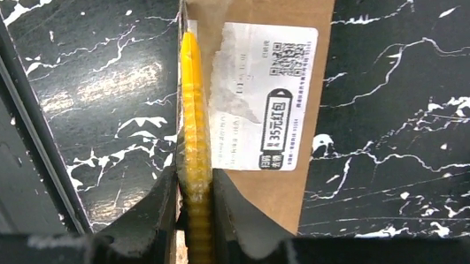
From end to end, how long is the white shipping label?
~75 millimeters
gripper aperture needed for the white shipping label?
~49 millimeters
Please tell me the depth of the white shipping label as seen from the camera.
~168 millimeters
